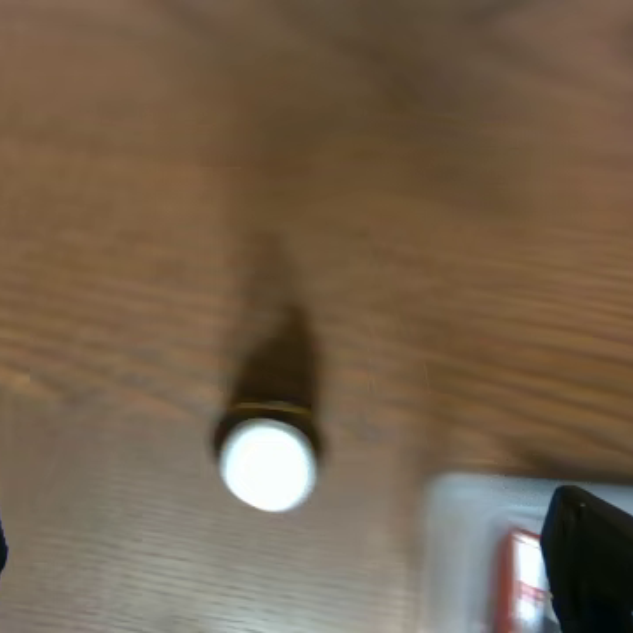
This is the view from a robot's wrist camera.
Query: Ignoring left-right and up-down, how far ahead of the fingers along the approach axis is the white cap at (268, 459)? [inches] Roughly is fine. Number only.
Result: 3
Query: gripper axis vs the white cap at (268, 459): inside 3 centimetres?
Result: No.
